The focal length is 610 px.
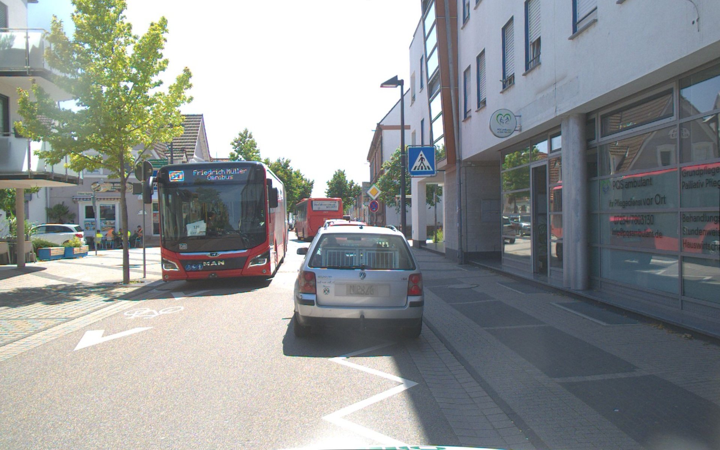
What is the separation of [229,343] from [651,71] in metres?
6.40

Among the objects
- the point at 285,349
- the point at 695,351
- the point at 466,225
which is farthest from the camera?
the point at 466,225

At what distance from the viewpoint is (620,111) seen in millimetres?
9892

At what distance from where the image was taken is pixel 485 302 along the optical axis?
11086 mm

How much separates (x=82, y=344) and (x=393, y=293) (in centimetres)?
423

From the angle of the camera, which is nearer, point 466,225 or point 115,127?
point 115,127

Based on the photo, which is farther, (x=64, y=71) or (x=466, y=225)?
(x=466, y=225)

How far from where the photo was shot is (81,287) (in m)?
15.5

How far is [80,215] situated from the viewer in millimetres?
38064

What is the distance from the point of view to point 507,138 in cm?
1438

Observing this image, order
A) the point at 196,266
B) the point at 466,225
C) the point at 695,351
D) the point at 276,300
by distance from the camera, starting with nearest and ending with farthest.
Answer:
1. the point at 695,351
2. the point at 276,300
3. the point at 196,266
4. the point at 466,225

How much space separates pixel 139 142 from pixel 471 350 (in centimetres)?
1101

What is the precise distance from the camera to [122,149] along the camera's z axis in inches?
628

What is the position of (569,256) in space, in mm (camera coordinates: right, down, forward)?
(3761, 621, 11214)

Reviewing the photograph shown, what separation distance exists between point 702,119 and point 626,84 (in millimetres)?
1100

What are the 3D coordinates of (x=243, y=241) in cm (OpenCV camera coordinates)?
(-292, 46, 1439)

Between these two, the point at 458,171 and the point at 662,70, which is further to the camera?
the point at 458,171

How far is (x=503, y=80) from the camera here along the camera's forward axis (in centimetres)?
1469

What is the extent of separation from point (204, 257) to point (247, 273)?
106 cm

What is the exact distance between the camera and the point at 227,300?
479 inches

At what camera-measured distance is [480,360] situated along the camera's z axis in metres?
6.74

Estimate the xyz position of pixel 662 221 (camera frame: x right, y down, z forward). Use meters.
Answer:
(4.22, -0.01, 8.59)

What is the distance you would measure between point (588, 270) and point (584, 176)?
1.60m
